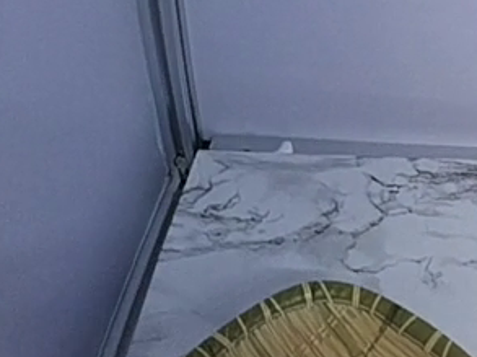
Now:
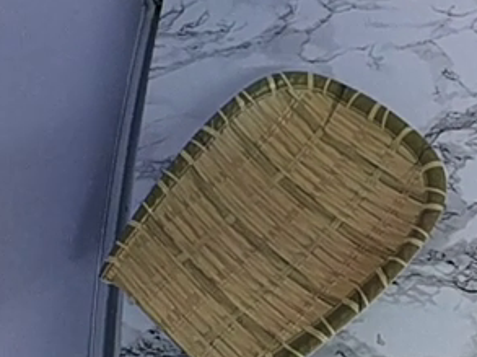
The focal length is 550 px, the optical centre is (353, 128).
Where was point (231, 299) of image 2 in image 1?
out of view
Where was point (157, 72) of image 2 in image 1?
[169, 255]
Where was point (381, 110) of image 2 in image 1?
[442, 340]
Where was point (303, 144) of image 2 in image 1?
out of view
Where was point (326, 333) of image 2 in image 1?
out of view
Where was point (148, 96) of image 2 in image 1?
[154, 282]
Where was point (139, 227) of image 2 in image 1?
out of view
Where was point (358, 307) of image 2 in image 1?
out of view
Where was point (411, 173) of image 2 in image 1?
out of view
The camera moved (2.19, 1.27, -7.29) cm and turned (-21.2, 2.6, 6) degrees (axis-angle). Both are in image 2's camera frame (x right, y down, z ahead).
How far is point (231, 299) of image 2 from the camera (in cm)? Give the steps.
Match in image 1: out of view, so can't triangulate
Estimated depth ≈ 32.6 cm
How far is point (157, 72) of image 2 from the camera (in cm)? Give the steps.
Match in image 1: (169, 255)
Lens distortion: too large to triangulate
Estimated depth ≈ 44.5 cm
